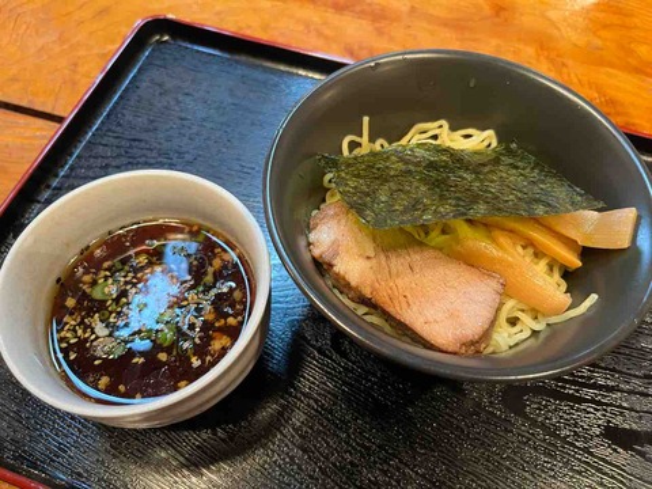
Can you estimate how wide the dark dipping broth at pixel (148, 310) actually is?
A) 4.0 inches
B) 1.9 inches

A) 4.0 inches

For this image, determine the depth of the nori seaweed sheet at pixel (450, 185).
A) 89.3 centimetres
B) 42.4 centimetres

B) 42.4 centimetres

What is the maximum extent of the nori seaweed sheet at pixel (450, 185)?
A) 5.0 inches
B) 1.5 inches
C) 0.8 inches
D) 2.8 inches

A) 5.0 inches

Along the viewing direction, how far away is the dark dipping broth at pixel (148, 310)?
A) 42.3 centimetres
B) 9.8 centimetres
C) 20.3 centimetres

A) 42.3 centimetres

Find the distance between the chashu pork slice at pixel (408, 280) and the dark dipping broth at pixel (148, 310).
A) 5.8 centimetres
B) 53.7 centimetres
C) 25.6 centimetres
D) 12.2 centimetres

D) 12.2 centimetres

